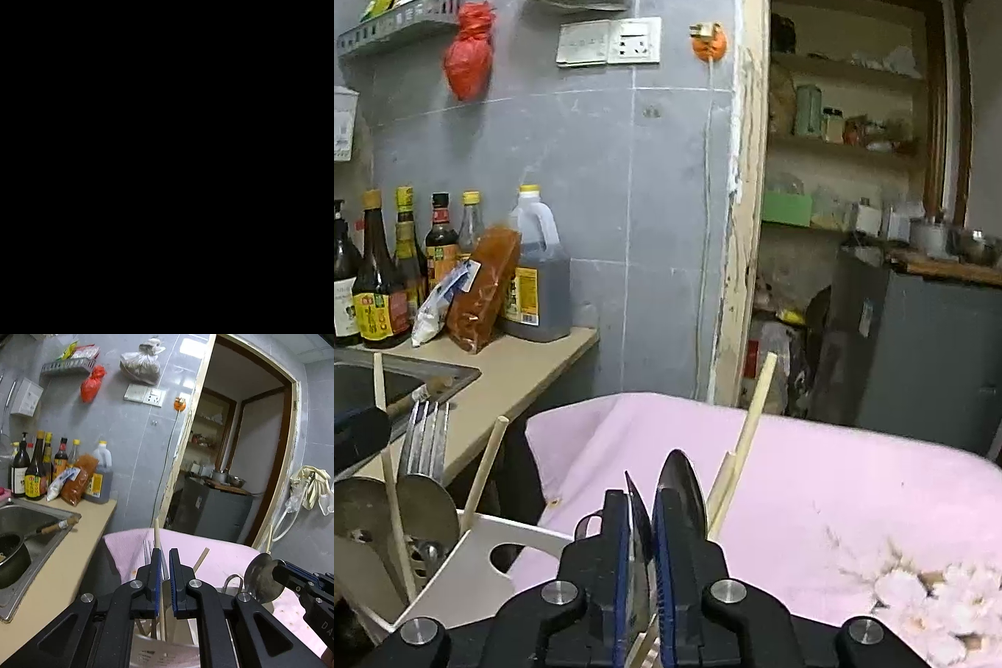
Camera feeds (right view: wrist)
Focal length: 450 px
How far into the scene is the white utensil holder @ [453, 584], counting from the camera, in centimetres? 16.2 centimetres
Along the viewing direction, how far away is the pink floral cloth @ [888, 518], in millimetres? 369 millimetres
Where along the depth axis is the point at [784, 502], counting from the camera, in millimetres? 384 millimetres
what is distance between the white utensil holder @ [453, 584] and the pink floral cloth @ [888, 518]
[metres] 0.376 metres
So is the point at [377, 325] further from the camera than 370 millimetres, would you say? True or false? true
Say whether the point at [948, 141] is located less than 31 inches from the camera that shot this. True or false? false
